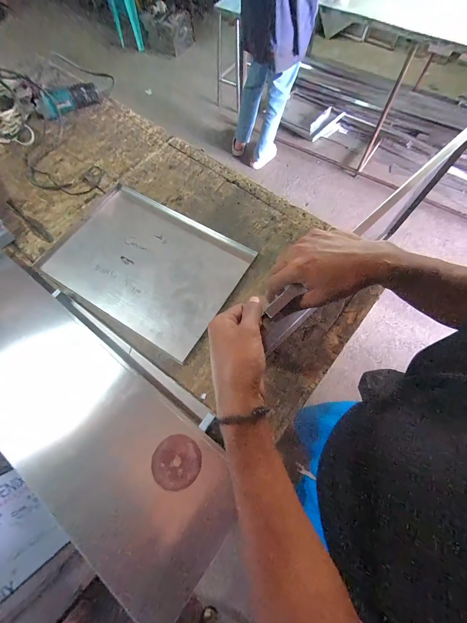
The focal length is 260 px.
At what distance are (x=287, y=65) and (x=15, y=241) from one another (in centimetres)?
152.0

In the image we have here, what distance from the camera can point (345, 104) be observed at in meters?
2.106

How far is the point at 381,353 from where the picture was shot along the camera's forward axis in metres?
1.426

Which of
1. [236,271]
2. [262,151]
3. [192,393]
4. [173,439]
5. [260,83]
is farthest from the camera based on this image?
[262,151]

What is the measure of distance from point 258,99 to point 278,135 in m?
0.441

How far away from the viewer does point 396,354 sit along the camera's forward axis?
1.415 meters

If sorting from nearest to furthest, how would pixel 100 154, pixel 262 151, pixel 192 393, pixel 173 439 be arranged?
pixel 173 439 → pixel 192 393 → pixel 100 154 → pixel 262 151

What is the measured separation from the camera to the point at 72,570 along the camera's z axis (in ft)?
3.139

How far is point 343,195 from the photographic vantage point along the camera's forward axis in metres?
1.870

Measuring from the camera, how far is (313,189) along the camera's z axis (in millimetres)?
1908

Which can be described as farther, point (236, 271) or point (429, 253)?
point (429, 253)

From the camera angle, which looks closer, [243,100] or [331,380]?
[331,380]

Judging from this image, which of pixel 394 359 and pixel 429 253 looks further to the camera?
pixel 429 253

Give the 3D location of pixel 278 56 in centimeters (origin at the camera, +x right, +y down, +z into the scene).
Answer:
(22.5, -127.8, 130.8)

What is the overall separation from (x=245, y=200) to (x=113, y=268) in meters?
0.430

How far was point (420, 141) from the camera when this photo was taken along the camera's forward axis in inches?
73.74

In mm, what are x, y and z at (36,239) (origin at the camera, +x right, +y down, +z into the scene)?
(-566, -205, 749)

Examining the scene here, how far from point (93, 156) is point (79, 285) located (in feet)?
1.618

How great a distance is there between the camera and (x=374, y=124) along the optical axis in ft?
6.677

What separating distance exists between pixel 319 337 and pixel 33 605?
124.6cm

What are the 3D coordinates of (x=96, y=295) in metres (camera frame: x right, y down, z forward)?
(-0.359, -0.042, 0.683)

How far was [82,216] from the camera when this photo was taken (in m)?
0.784

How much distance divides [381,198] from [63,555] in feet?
8.342
